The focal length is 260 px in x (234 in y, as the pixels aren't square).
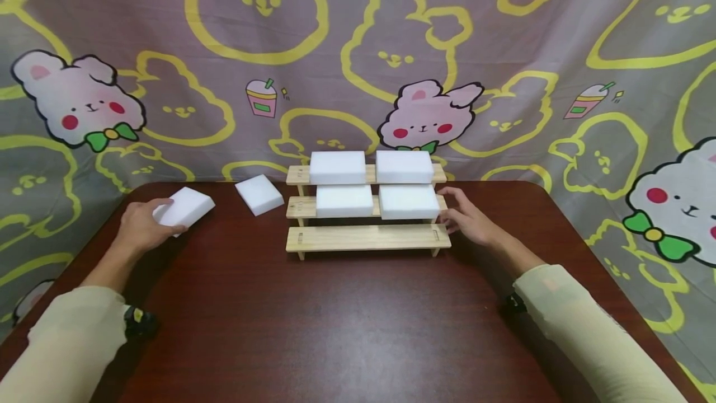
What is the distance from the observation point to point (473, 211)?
467 mm

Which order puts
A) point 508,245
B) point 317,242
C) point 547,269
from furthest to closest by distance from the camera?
point 317,242 > point 508,245 > point 547,269

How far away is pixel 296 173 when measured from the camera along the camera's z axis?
506 mm

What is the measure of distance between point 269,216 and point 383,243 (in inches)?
10.44

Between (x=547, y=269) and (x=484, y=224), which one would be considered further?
(x=484, y=224)

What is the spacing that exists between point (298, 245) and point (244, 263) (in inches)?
4.67

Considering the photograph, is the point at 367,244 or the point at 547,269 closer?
the point at 547,269

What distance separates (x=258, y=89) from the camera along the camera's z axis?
468mm

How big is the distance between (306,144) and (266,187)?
155mm

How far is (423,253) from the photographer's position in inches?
20.22

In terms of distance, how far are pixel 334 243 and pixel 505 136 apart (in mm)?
433

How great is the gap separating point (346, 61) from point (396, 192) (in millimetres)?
255

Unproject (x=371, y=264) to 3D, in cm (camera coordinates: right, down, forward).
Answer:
(2.5, 13.3, 50.3)

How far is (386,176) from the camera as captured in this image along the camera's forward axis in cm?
49.2

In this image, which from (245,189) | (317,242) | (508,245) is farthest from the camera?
(245,189)

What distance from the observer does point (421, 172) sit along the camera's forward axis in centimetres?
48.9

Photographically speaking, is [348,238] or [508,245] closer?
[508,245]

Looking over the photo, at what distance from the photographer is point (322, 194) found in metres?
0.476

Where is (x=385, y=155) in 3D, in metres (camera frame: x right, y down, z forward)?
(0.052, -0.097, 0.502)

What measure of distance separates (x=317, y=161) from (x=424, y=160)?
0.651 ft

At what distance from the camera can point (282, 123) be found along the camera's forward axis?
0.519 meters

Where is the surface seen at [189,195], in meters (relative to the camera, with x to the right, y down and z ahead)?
(-0.340, -0.014, 0.532)

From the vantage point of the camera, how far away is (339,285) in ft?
1.552
